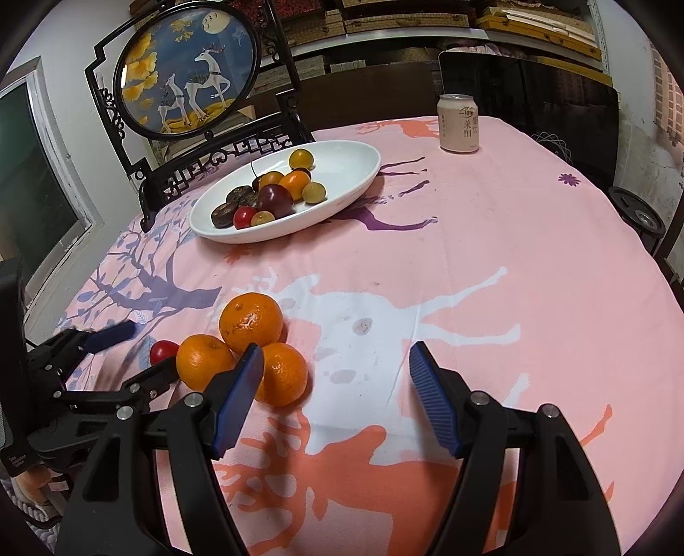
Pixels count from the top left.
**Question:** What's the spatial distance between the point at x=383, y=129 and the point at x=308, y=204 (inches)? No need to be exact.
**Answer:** 13

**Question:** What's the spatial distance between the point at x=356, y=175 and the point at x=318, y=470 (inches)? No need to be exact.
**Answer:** 12

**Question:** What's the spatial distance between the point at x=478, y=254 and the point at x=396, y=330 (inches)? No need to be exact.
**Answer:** 4

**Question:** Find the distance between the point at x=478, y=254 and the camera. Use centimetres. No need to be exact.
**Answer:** 19

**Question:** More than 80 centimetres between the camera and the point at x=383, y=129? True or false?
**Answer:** false

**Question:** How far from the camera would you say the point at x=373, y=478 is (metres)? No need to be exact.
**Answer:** 0.10

